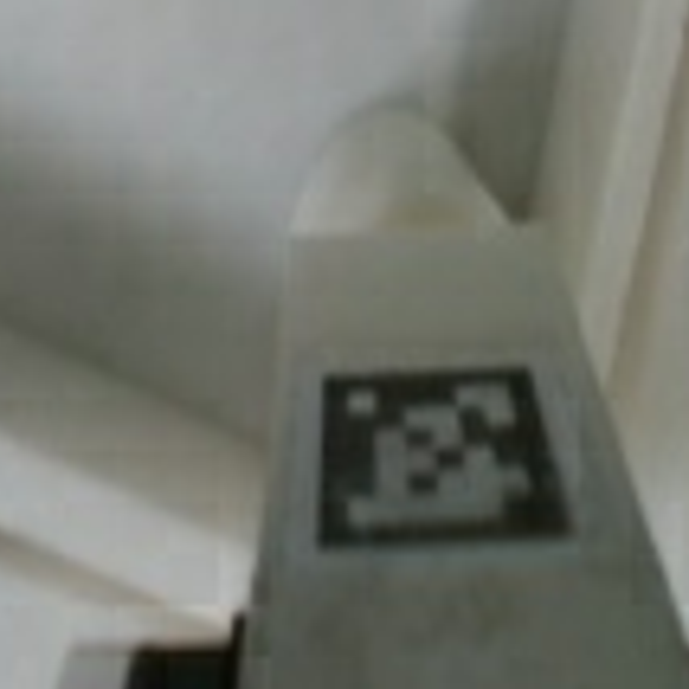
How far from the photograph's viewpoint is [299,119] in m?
0.153

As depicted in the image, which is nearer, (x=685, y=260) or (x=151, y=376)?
(x=685, y=260)

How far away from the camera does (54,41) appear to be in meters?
0.147

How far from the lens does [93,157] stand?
15.0cm

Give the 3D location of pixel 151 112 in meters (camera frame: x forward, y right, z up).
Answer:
(0.150, -0.029, 0.019)

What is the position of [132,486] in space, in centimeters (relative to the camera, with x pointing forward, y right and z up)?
(13.4, -2.7, -1.0)

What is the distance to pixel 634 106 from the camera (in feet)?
0.429

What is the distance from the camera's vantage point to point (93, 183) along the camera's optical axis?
15.1cm

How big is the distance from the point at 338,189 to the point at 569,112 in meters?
0.036

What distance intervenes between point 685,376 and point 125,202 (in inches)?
3.20

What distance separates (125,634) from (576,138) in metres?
0.073

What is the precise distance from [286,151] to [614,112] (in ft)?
0.161

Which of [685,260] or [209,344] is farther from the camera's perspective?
[209,344]

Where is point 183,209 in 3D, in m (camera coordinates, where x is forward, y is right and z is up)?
(0.153, -0.024, 0.011)

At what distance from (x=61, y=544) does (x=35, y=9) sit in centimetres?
4.5

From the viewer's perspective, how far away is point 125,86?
149 mm

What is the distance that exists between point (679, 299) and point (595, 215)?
1.3 cm

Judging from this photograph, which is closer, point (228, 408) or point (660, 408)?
point (660, 408)

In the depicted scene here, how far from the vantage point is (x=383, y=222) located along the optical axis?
0.131 metres

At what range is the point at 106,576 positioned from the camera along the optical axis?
13.3 centimetres

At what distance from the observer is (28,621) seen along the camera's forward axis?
5.22 inches
